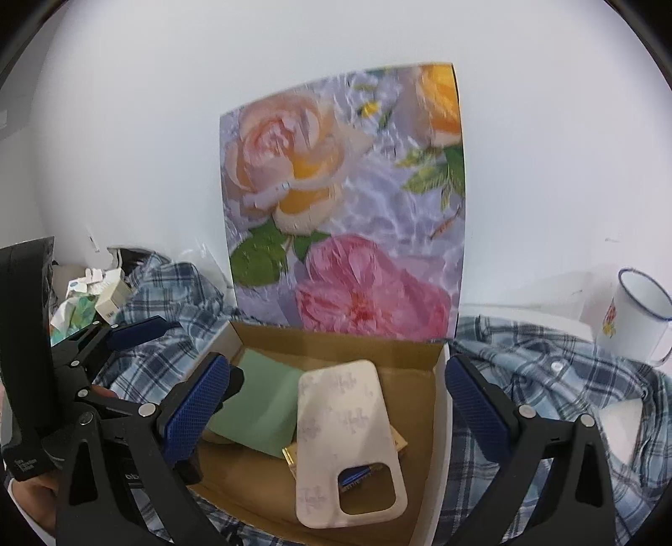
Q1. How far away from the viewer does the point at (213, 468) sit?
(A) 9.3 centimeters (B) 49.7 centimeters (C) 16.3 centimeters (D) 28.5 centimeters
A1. C

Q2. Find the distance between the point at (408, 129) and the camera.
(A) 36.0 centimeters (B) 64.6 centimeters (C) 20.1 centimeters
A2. C

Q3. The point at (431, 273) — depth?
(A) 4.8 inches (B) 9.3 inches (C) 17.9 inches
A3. B

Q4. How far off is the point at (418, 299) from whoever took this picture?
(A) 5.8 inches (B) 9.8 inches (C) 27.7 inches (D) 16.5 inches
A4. B

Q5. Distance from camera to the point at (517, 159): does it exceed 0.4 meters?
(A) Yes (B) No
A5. B

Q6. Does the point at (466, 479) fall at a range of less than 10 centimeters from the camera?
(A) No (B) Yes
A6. A

